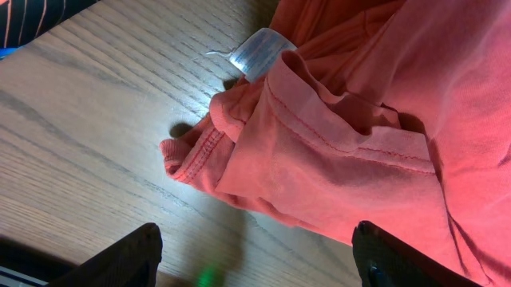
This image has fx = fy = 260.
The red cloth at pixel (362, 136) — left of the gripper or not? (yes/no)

no

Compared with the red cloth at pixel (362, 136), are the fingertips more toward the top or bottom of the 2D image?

bottom

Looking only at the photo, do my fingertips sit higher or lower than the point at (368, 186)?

lower

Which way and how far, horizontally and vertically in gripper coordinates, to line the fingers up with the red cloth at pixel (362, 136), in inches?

right: 1.8 / up: 1.0

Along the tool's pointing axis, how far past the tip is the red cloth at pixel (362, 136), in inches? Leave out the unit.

1.2

